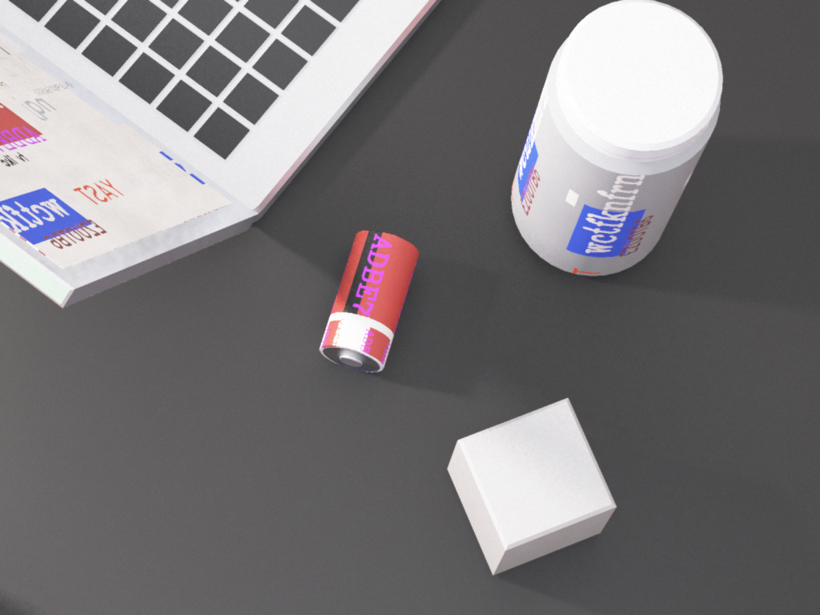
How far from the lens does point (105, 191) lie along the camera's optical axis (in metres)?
1.02

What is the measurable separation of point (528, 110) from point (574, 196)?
10.7 centimetres

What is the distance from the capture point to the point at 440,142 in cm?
113.1

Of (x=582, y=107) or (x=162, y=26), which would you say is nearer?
(x=582, y=107)

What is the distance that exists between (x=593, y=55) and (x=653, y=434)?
17.8 centimetres

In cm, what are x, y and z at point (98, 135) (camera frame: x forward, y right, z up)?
(106.9, -12.0, 6.6)

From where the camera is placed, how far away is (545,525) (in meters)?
1.04

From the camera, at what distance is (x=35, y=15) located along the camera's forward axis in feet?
3.67

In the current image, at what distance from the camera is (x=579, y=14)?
1.15m

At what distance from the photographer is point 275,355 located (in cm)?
109.7

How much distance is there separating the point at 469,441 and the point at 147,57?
21.0 cm

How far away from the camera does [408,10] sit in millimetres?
1134

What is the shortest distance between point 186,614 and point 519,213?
0.20 m

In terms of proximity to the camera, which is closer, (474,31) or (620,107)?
(620,107)

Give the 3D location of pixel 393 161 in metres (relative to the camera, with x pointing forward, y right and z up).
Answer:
(1.126, -0.007, 0.059)

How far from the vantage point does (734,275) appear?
3.684ft

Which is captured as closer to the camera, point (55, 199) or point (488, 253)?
point (55, 199)

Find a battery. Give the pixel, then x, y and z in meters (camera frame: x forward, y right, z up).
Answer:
(369, 301), at (1.080, -0.016, 0.002)
